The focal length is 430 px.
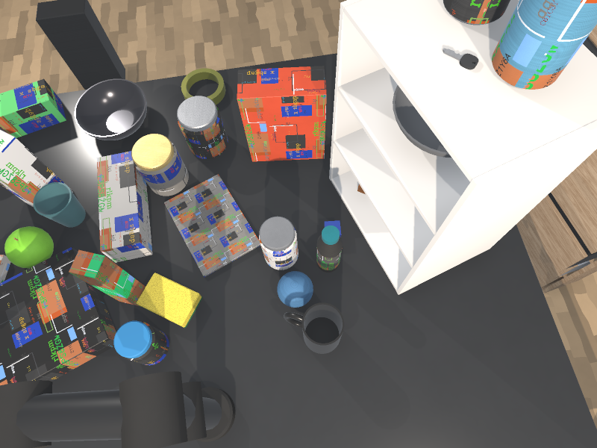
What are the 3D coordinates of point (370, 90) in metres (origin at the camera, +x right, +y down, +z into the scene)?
(0.109, -0.201, 0.657)

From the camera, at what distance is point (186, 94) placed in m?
1.004

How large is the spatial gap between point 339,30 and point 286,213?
0.412 meters

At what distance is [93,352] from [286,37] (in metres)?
1.939

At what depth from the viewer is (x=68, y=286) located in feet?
2.616

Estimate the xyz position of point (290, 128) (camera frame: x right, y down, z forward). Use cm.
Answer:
(-1.5, -18.6, 84.6)

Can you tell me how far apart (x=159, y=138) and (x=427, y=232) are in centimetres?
53.2

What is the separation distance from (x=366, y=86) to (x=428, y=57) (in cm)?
17.2

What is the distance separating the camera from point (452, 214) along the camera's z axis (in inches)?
19.63

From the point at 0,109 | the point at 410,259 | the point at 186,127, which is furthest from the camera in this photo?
the point at 0,109

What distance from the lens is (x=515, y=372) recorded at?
764 millimetres

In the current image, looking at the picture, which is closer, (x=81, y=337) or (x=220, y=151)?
(x=81, y=337)

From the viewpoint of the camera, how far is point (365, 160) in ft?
2.537

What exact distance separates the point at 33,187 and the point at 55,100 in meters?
0.268

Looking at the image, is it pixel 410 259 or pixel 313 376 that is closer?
pixel 410 259

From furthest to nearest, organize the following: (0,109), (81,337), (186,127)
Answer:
1. (0,109)
2. (186,127)
3. (81,337)

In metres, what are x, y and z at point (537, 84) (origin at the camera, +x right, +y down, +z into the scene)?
(0.252, -0.147, 0.458)

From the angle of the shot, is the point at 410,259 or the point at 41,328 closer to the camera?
the point at 410,259

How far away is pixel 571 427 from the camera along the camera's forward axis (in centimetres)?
72.7

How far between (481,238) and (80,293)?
0.707m

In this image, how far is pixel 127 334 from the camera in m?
0.711

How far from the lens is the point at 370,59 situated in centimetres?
64.1

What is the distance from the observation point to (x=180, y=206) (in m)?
0.906
